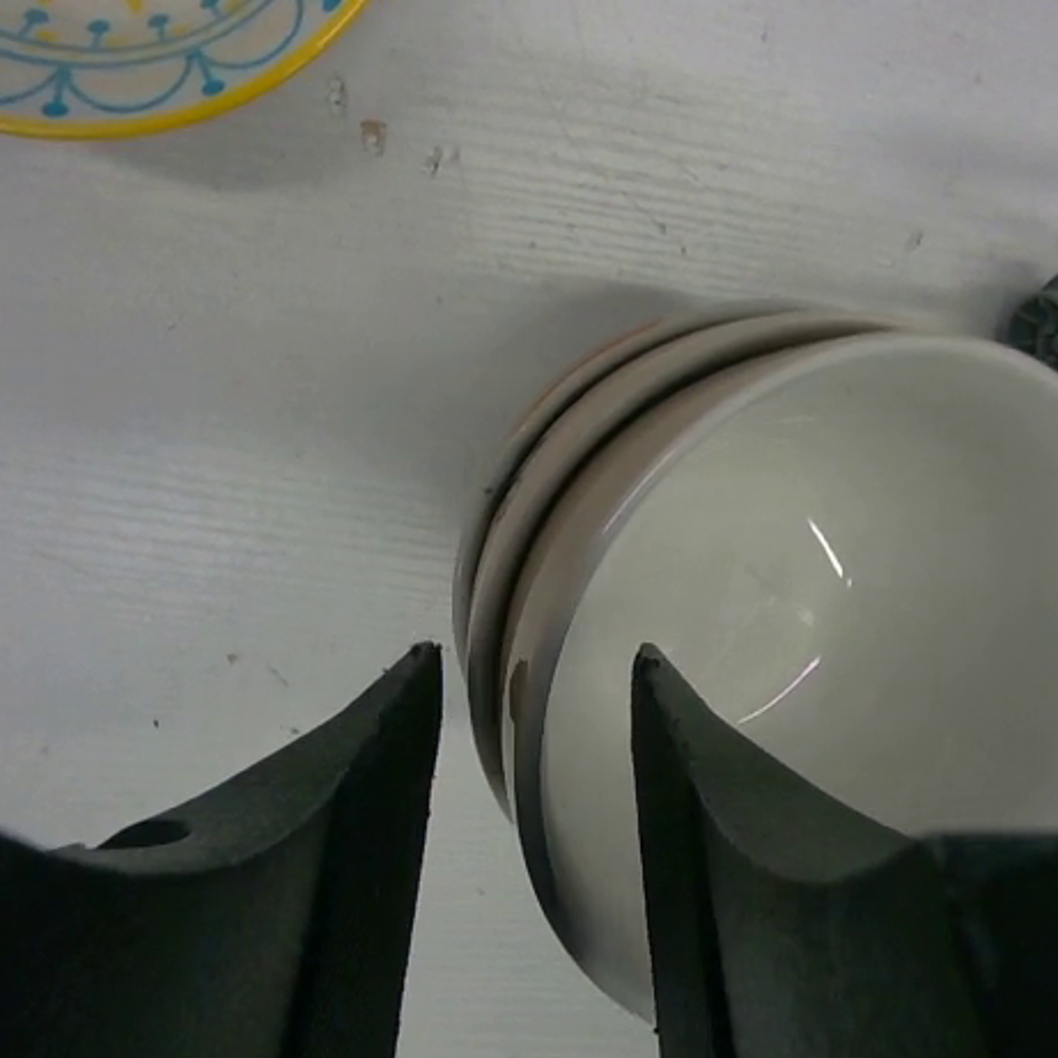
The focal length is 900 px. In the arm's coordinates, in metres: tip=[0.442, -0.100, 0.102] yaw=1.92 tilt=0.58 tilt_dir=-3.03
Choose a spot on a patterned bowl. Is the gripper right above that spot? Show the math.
Patterned bowl: at (19, 67)
Where the gripper would land: (527, 706)
Gap right in the picture: about -0.075 m
Gap up in the picture: about 0.099 m
Picture right, in the arm's axes = (cos(yaw), sin(yaw)) = (cos(1.92), sin(1.92)) = (-0.342, 0.940)
Picture up, in the arm's axes = (-sin(yaw), cos(yaw)) = (-0.940, -0.342)
Move = gap right * picture right + gap up * picture up = -0.075 * (-0.342, 0.940) + 0.099 * (-0.940, -0.342) = (-0.067, -0.104) m
Target = tip + move = (0.442, -0.100) + (-0.067, -0.104) = (0.375, -0.204) m
Length of the move = sqrt((-0.067)^2 + (-0.104)^2) = 0.124 m
Lined up (within 0.02 m)? 0.124 >= 0.02, so no
